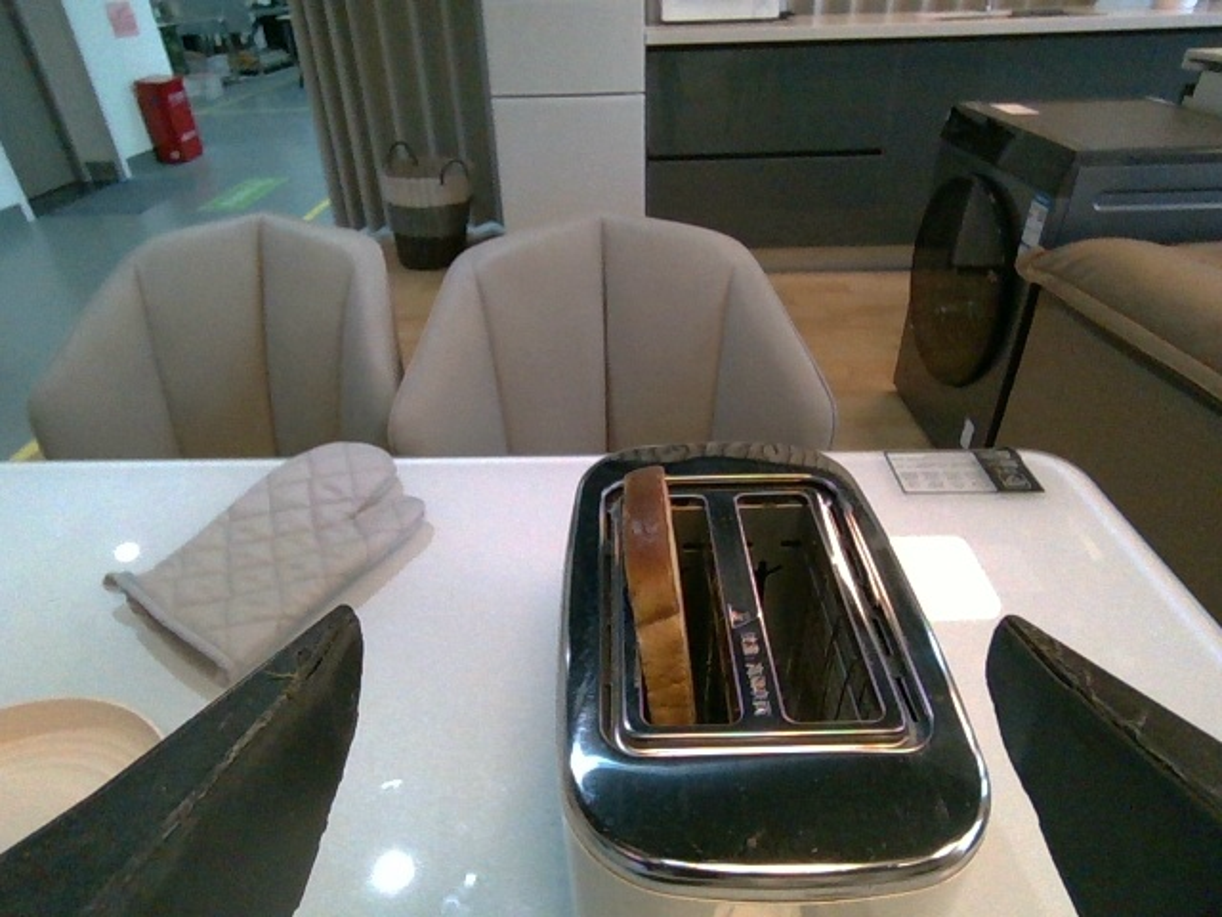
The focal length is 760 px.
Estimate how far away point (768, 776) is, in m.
0.258
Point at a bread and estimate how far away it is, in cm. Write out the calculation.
Location: (655, 593)
Opposite edges: (629, 601), (682, 594)
Size in pixels = √((682 − 629)² + (601 − 594)²) = 53 px
Real size ≈ 2.1 cm
Distance = focal length × real size / size in pixels = 760 × 2.1 / 53 = 30.1 cm
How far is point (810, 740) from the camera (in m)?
0.270
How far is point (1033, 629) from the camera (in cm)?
9.5
